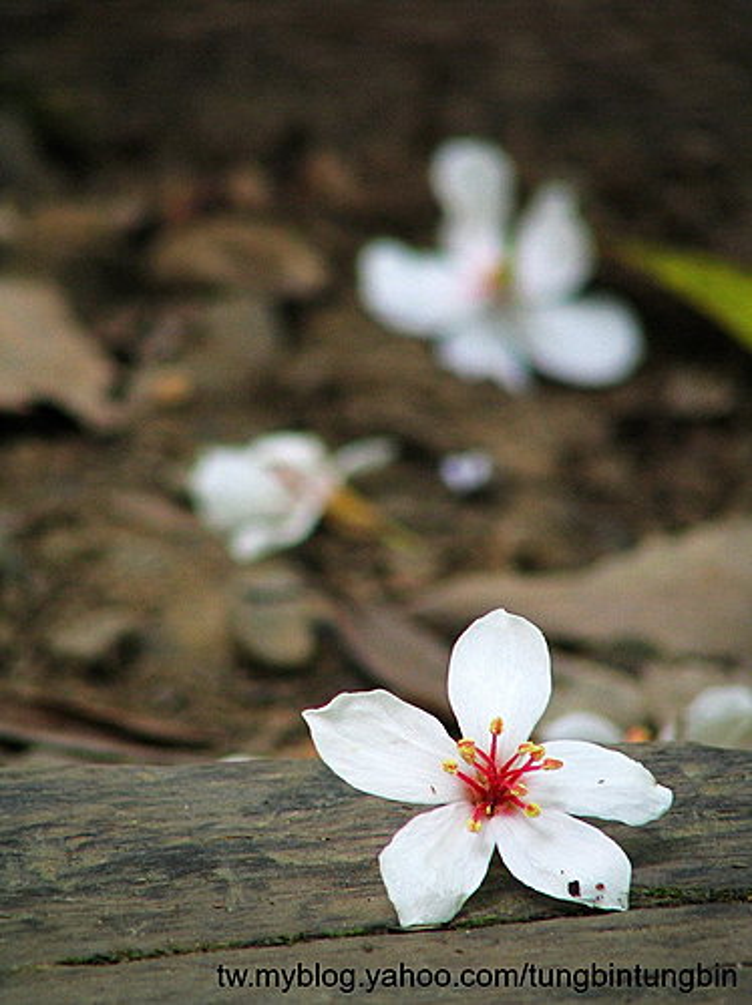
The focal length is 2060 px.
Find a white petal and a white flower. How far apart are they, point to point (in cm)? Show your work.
White petal: pixel (385, 746), depth ≈ 23.8 cm
White flower: pixel (489, 780), depth ≈ 23.9 cm
Offset across the image ≈ 1.3 cm
Depth offset = 23.9 - 23.8 = 0.1 cm
Distance = sqrt(offset across the image^2 + depth offset^2) = sqrt(1.3^2 + 0.1^2) = 1.3 cm
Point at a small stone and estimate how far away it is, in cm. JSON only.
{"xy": [274, 616], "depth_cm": 34.5}
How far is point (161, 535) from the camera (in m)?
0.367
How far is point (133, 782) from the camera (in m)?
0.243
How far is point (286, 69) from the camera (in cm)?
48.0
